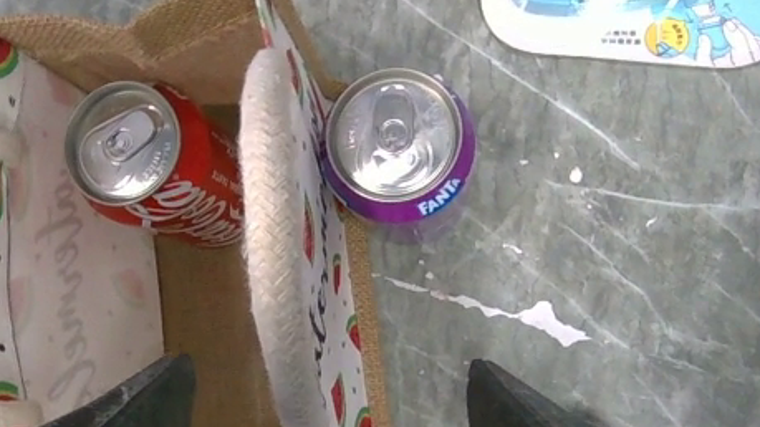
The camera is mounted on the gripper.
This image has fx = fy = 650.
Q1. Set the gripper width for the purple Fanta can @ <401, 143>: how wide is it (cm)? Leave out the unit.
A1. 6.0

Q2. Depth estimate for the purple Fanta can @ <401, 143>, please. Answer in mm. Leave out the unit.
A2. 258

